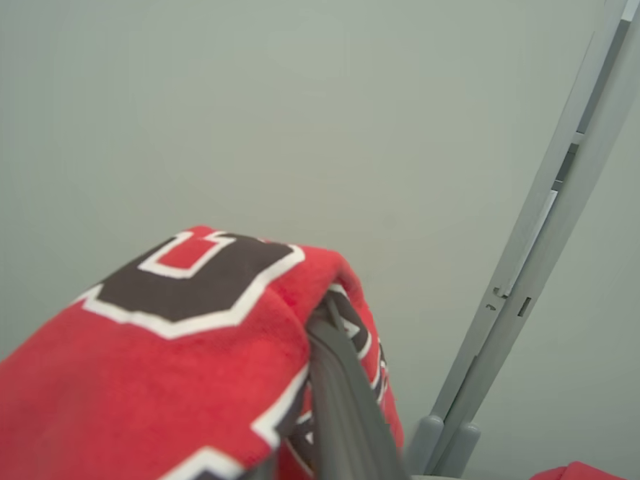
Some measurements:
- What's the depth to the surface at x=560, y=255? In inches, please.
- around 23.3 in
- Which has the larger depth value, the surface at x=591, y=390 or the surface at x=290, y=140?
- the surface at x=591, y=390
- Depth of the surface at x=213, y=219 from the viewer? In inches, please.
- around 22.4 in
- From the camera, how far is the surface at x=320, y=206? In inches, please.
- around 22.4 in
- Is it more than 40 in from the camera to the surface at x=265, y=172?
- no
